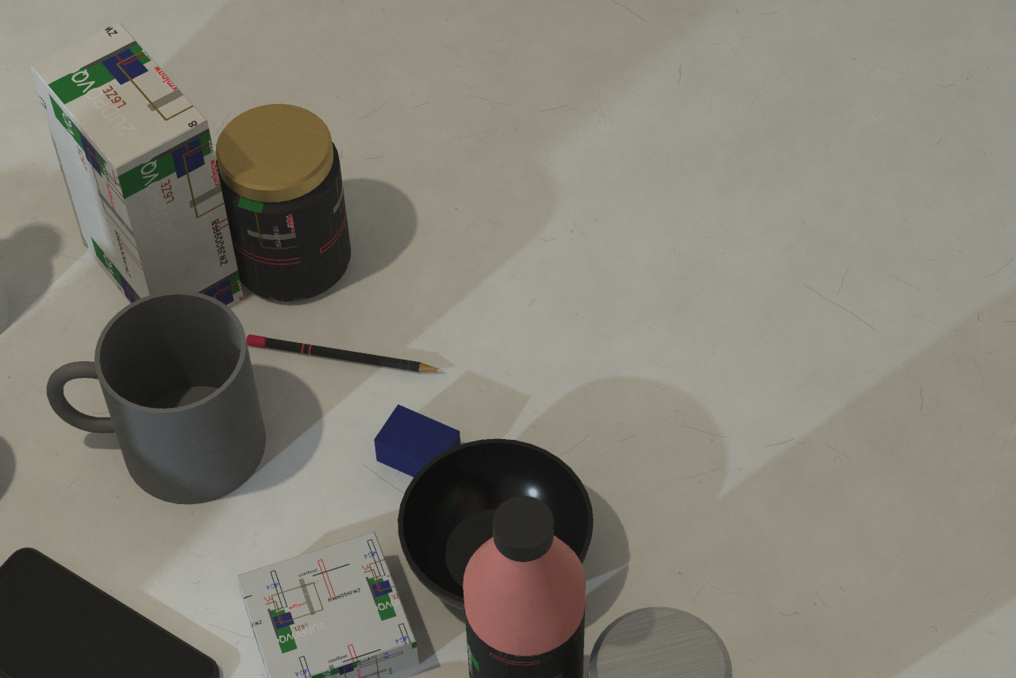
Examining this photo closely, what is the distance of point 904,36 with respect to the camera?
143.3cm

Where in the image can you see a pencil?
[339,354]

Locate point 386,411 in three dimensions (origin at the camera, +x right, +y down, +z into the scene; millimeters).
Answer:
(-77, 46, 1244)

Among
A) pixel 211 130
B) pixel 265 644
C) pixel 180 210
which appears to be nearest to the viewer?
pixel 265 644

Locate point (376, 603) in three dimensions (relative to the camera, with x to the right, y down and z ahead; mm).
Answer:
(-75, 152, 1129)

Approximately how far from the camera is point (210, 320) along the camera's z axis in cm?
119.1

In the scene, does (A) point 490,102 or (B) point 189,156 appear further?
(A) point 490,102

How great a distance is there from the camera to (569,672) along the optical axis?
104.7 centimetres

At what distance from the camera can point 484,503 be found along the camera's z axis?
119.5 cm

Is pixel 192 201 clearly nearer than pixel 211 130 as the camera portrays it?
Yes

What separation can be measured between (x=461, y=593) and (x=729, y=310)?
274 mm

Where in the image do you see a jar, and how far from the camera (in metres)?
[283,202], 1.218 metres

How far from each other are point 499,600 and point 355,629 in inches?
6.28

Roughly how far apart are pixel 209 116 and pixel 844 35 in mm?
463

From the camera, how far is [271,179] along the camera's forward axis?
3.965 feet

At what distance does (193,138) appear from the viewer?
1.163 m

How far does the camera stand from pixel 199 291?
1265mm

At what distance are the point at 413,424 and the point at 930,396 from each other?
32.7 cm

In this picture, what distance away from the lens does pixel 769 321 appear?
1.281 metres
